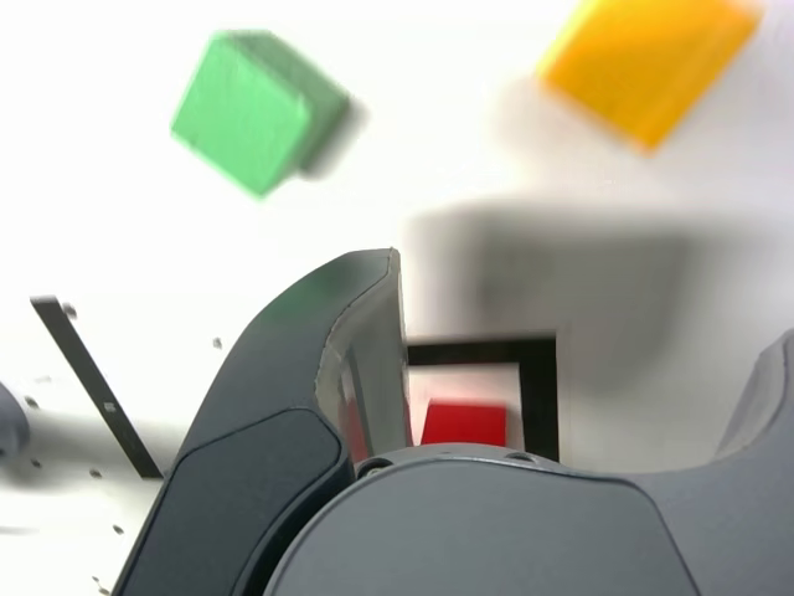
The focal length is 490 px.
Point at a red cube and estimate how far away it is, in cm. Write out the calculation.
Pixel: (465, 424)
Endpoints: (425, 421), (507, 424)
Span in pixels = sqrt((507 - 425)^2 + (424 - 421)^2) = 82 px
Actual span: about 4.1 cm
Distance = focal length * actual span / span in pixels = 490 * 4.1 / 82 = 24.5 cm
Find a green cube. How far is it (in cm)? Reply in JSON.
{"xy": [254, 111], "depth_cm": 15.8}
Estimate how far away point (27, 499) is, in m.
0.39
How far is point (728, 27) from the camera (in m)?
0.12
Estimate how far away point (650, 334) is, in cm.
21.4
